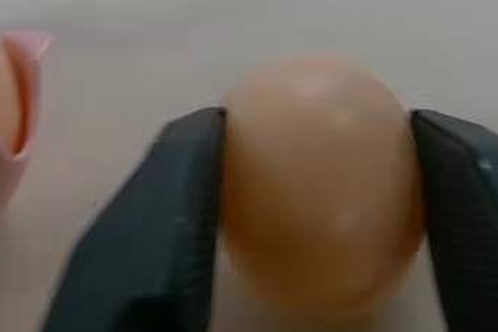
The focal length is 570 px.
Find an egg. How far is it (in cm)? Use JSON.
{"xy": [323, 216], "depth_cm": 8.6}
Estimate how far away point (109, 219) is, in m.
0.068
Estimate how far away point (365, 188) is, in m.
0.088
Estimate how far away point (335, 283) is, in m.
0.088
